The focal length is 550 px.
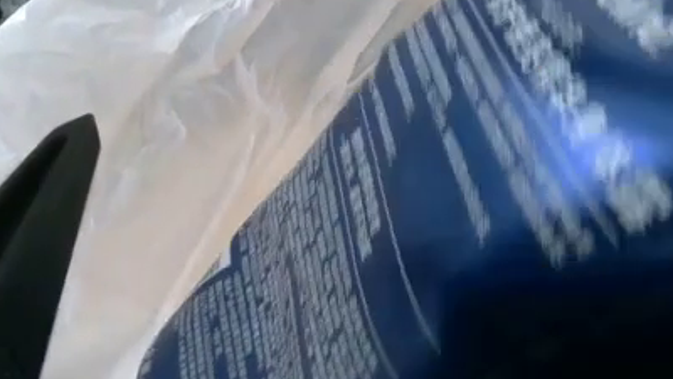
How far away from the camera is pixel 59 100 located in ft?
0.480

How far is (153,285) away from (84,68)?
75 mm

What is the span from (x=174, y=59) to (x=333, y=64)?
0.065m

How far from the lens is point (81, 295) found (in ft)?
0.547

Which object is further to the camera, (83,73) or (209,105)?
(209,105)

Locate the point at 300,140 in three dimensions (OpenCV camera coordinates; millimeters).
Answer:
(-14, -18, 202)

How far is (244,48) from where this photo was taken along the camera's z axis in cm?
17.9

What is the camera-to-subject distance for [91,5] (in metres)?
0.153

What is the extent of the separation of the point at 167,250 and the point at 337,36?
0.098m

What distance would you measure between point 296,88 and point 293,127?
14 millimetres

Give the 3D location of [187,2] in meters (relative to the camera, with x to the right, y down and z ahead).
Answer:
(-0.047, -0.059, 0.165)

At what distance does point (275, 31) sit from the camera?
0.185 metres

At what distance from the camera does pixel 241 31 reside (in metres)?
0.175

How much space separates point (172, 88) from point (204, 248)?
0.184 ft

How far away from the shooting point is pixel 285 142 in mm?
199

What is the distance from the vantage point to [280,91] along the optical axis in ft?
0.642

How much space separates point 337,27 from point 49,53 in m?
0.100

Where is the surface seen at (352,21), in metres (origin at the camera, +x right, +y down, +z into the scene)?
(0.006, -0.062, 0.202)

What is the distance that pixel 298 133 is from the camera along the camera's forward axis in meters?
0.202
